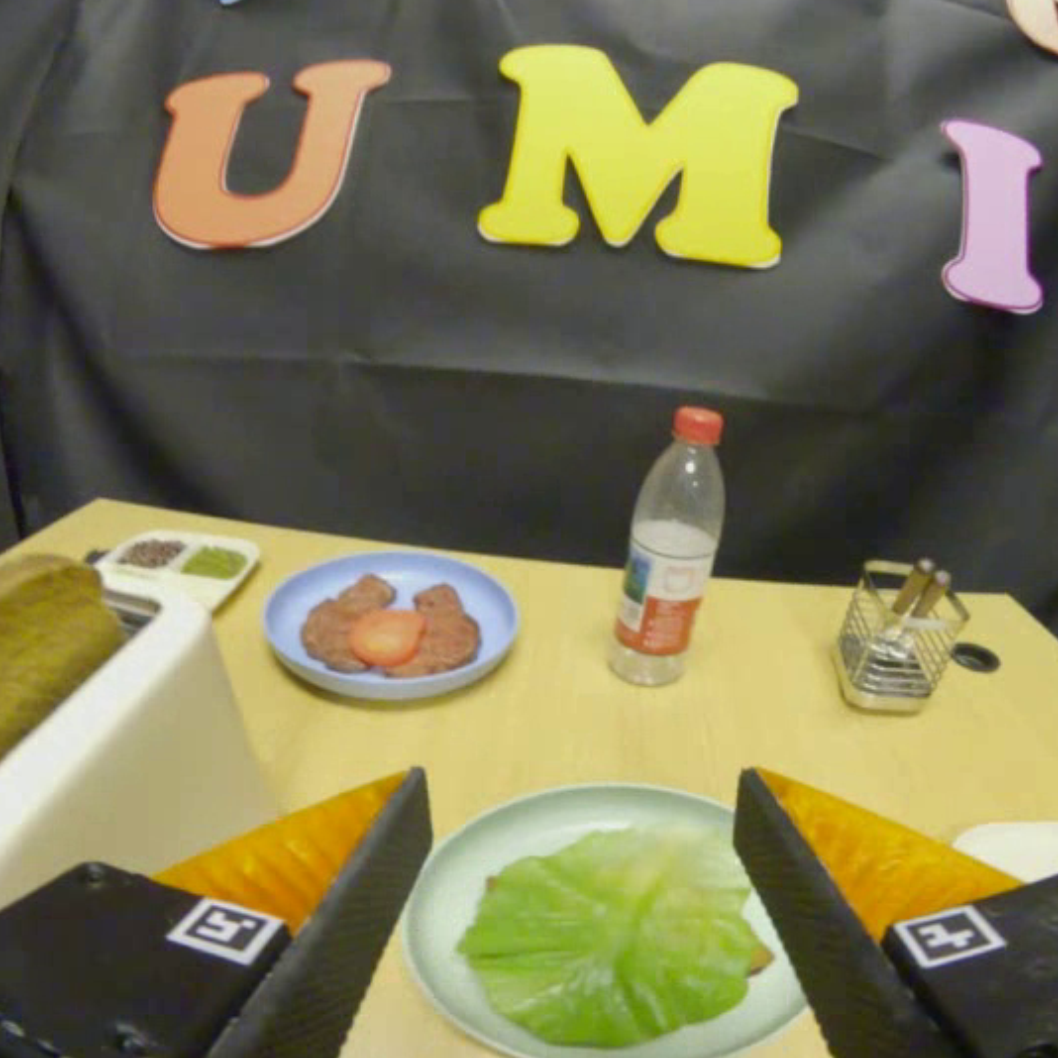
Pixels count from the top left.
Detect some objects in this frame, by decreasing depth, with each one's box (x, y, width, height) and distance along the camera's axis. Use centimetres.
- yellow letter: [477, 46, 321, 221]; 62.9 cm
- orange letter: [153, 59, 237, 189]; 58.6 cm
- blue plate: [264, 551, 255, 150]; 53.6 cm
- cooked meat patty: [384, 584, 97, 94]; 46.6 cm
- cooked meat patty: [301, 575, 95, 99]; 45.8 cm
- metal wire basket: [834, 561, 135, 152]; 45.3 cm
- tomato slice: [349, 608, 77, 60]; 44.3 cm
- plastic bottle: [610, 406, 115, 280]; 42.9 cm
- green lettuce leaf: [458, 828, 311, 220]; 20.2 cm

